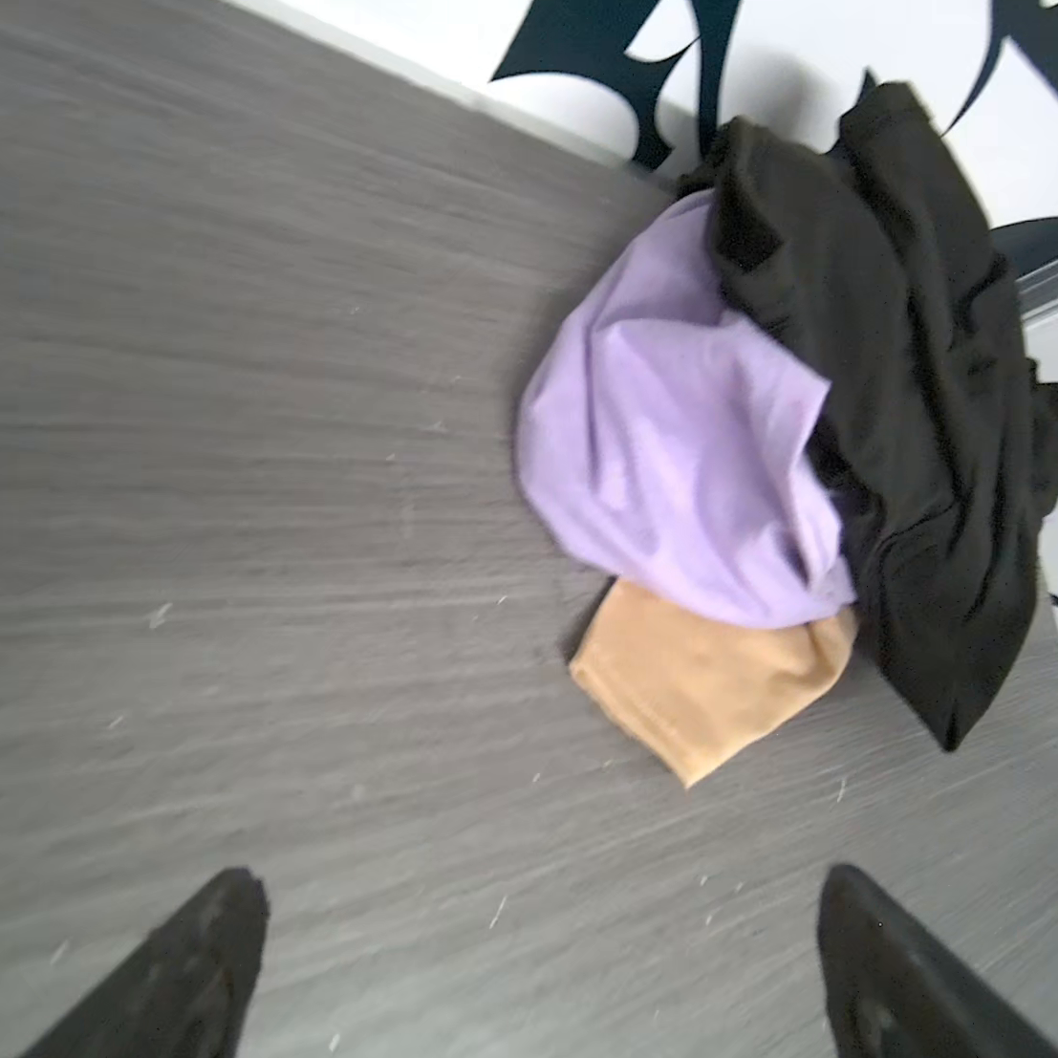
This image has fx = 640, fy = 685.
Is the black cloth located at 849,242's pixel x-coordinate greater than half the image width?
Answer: Yes.
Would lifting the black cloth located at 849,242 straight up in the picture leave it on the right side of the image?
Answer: Yes.
